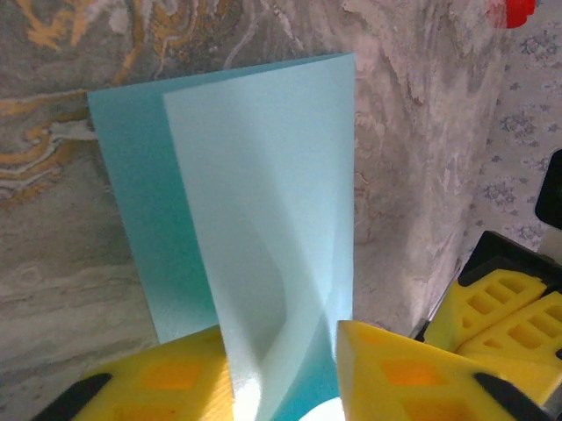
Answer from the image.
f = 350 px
How far back from the lens is point (49, 150)? (in cm) Answer: 5.9 cm
Compute the depth of the paper located at (263, 219) in camera coordinates. (in cm) Answer: 8.5 cm
If I'm looking through this camera, how far away is point (54, 150)? (in cm) Answer: 6.0 cm
I want to know how far point (284, 124) is from the camera. (in cm) Answer: 9.0 cm
